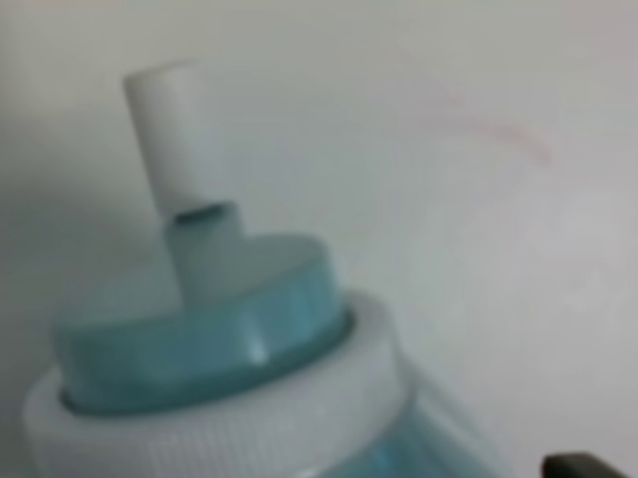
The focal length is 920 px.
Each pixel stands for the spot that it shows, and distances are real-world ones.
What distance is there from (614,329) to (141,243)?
0.10 m

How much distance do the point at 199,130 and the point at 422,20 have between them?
46 mm

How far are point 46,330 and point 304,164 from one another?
59mm

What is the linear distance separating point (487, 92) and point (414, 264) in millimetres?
35

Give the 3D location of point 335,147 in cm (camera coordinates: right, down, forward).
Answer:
(0.3, -1.7, 17.5)

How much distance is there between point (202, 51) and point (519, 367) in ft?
0.29

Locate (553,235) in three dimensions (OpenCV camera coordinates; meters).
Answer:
(0.046, -0.001, 0.187)

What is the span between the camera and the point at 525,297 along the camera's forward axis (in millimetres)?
189

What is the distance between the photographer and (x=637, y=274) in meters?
0.19

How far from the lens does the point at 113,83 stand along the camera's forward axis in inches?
6.72

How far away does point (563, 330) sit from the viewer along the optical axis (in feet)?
0.63

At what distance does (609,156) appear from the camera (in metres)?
0.19

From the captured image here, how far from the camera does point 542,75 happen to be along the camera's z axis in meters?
0.18

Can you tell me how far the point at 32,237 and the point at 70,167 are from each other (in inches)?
0.60

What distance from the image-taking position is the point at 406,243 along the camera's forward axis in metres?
0.18

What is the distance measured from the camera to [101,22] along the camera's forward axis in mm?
173

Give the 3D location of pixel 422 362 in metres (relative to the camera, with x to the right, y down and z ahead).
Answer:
(0.021, 0.025, 0.186)

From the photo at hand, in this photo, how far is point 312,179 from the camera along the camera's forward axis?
0.17 m
